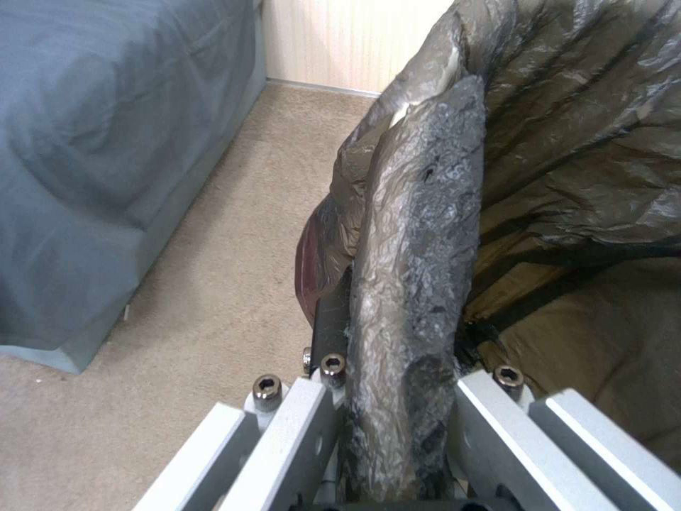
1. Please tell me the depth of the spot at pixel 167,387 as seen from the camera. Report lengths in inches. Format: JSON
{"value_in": 21.4}
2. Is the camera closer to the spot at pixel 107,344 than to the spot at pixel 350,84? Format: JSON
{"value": true}
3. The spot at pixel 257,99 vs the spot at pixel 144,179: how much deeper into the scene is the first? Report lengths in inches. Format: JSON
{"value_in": 18.9}
